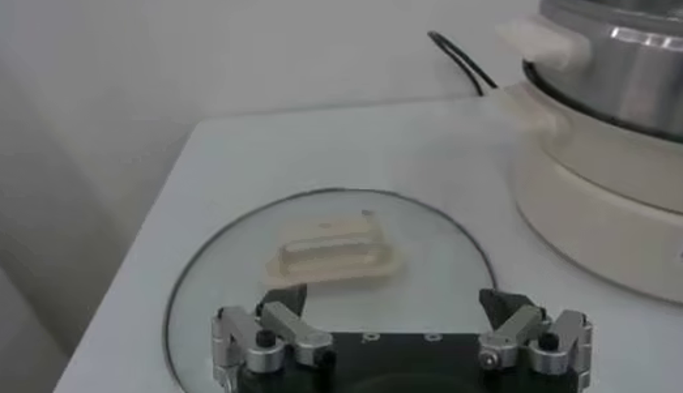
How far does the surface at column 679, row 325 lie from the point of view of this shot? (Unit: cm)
30.6

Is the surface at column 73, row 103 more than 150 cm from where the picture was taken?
No.

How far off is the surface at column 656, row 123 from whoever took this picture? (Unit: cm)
26.7

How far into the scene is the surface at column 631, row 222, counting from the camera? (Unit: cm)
30.5

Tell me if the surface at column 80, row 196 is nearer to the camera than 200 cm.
Yes.

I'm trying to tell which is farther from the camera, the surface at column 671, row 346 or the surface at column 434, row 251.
surface at column 434, row 251

